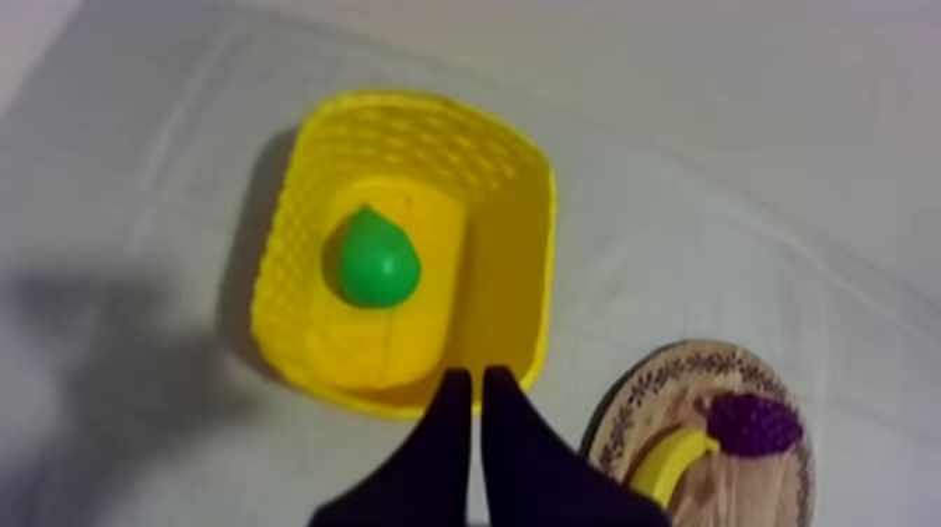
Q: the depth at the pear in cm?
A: 40.1 centimetres.
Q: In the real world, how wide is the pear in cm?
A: 6.0 centimetres.
